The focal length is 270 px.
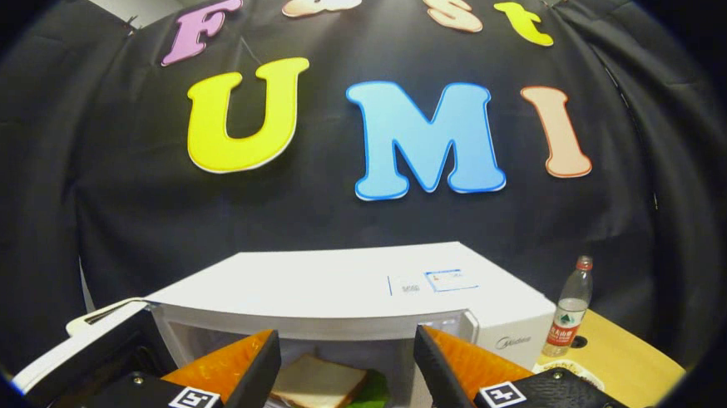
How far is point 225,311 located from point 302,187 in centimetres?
37.1

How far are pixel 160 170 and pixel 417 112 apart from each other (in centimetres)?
63.2

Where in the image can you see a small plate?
(592, 379)

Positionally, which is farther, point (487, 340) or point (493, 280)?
point (493, 280)

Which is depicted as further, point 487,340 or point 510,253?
point 510,253

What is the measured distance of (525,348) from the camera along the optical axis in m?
0.158

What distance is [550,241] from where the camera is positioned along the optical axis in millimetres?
519

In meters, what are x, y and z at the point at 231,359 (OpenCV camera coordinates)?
(-0.061, 0.083, 0.094)

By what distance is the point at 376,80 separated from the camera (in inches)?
21.51

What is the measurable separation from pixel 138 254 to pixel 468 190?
0.832m

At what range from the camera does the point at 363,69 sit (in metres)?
0.548

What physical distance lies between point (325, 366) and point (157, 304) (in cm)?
22.6

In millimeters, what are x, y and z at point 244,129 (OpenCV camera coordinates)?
(-258, -193, 528)

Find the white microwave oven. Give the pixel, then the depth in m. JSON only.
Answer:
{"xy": [348, 291], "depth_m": 0.238}

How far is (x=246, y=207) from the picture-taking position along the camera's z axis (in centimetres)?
51.8

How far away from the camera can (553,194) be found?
52.8 cm

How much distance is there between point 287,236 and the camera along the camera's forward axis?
0.517m

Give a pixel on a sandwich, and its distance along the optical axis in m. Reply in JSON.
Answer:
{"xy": [323, 390], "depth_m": 0.231}

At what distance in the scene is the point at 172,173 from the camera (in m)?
0.519

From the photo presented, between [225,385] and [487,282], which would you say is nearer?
[225,385]

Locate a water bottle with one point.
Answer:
(570, 307)
